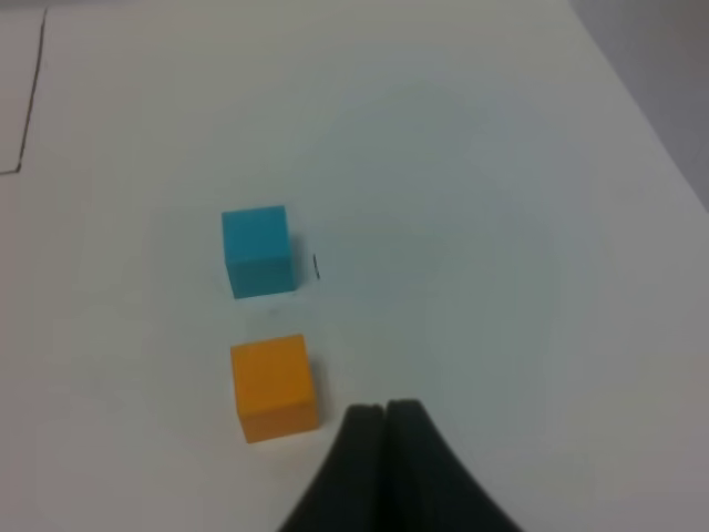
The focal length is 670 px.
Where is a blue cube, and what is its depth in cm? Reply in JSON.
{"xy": [257, 241], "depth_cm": 40.7}
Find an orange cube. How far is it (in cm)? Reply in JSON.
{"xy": [277, 405], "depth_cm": 34.4}
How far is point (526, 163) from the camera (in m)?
0.505
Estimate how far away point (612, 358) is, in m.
0.404
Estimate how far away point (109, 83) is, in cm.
56.0
